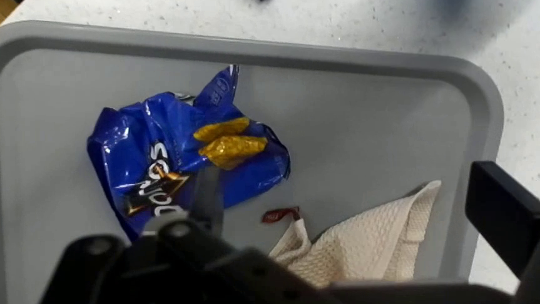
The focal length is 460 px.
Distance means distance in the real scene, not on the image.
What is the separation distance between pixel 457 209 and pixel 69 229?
1.069 feet

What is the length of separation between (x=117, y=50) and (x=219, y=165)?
0.370ft

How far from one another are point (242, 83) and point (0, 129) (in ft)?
0.605

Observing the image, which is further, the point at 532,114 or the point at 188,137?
the point at 532,114

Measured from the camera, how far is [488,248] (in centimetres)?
43.1

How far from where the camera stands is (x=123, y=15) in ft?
1.077

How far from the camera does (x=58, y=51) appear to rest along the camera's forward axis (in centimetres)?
32.7

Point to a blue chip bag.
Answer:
(168,141)

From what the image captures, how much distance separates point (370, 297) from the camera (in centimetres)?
9.5

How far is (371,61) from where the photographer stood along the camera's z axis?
0.349m

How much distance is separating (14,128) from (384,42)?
29.0 centimetres

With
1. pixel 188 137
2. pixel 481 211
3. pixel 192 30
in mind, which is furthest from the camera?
pixel 192 30

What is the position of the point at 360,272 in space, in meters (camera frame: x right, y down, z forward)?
(0.075, 0.099, 0.384)

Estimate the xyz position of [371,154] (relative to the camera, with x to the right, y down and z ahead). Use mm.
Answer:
(84, 2, 382)

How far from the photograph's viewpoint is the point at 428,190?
1.299ft

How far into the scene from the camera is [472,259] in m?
0.431

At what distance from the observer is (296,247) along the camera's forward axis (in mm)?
398

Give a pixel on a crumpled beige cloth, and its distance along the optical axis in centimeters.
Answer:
(368, 242), 38.2 centimeters

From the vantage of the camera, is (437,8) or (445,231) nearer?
(437,8)
